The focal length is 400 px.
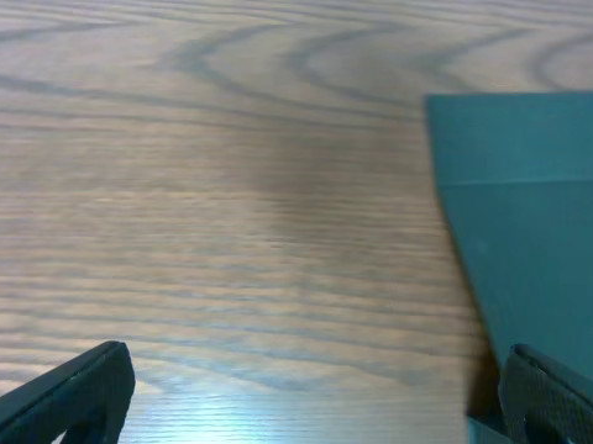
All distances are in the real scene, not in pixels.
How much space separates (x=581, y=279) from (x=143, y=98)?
1.118ft

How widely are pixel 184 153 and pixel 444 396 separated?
258mm

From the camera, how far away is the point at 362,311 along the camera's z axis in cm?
28.4

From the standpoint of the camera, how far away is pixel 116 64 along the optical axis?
0.327 m

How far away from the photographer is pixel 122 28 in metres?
0.334

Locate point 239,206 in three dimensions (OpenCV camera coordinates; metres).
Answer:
(-0.042, -0.012, 0.301)

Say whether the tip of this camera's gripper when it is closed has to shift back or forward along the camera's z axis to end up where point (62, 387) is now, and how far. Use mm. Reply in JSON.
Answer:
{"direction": "back", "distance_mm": 22}

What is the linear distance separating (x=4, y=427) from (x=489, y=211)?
0.964 feet

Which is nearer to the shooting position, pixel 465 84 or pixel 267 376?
pixel 267 376

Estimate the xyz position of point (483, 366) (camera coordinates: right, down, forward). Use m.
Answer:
(0.132, 0.102, 0.276)

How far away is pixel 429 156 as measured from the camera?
31.1 centimetres

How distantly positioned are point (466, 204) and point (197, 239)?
0.200 meters

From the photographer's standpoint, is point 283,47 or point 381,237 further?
point 283,47

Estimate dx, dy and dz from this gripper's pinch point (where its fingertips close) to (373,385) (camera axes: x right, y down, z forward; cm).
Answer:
(5.0, 7.9, 17.8)

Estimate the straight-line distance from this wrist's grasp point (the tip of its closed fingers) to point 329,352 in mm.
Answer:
192

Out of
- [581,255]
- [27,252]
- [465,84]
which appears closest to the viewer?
[581,255]

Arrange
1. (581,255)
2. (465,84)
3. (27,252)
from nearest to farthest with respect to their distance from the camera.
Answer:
(581,255), (27,252), (465,84)

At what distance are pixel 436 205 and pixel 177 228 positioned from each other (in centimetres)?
19.5

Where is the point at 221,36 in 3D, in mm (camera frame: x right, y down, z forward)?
(-62, -154, 333)

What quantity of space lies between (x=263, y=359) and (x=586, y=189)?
0.914 feet

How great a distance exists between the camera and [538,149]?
312 millimetres

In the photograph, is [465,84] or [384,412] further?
[465,84]

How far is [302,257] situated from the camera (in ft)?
0.959

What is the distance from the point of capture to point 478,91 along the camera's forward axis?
32.4 cm

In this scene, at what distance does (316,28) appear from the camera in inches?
13.24

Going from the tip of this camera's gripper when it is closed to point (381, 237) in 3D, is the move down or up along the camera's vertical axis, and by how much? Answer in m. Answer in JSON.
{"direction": "up", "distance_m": 0.022}

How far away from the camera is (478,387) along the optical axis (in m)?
0.272
